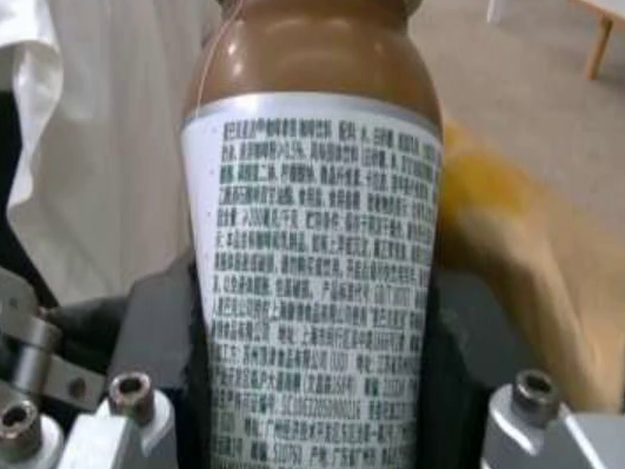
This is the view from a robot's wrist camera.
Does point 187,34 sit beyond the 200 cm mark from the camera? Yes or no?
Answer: no
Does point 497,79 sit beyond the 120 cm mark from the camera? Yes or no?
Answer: yes
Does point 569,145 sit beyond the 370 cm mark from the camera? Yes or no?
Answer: no
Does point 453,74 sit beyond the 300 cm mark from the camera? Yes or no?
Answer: no
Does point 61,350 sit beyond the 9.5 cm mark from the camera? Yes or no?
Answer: yes
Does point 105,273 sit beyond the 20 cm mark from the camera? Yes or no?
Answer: yes
